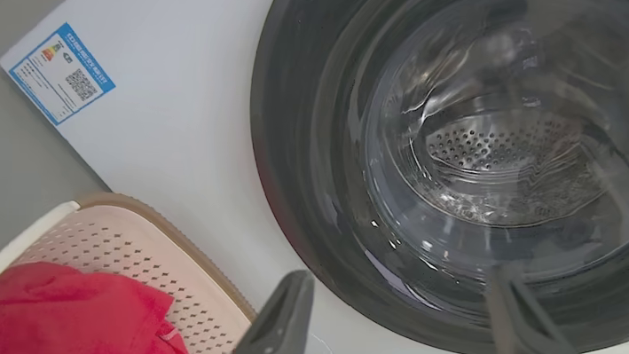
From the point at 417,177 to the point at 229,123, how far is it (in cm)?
20.6

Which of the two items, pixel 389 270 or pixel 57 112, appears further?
pixel 57 112

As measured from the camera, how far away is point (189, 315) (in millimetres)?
550

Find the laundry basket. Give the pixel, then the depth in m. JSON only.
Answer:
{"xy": [105, 238], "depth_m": 0.497}

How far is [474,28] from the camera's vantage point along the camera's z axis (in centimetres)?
39.0

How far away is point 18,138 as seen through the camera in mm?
572

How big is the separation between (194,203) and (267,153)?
0.159 meters

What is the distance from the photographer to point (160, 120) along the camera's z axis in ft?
1.731

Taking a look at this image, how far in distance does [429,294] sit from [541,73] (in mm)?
262

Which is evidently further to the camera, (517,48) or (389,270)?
(389,270)

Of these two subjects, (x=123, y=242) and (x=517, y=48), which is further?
(x=123, y=242)

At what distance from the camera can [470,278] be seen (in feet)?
1.576

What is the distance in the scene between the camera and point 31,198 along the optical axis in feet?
1.820

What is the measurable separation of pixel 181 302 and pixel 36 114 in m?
0.281

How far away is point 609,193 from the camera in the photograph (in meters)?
0.397

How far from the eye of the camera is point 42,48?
0.536m

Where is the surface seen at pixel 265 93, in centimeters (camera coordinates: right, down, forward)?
(-4.1, -7.4, 43.1)

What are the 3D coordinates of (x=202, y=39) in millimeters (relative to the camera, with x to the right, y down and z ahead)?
(-102, -128, 467)
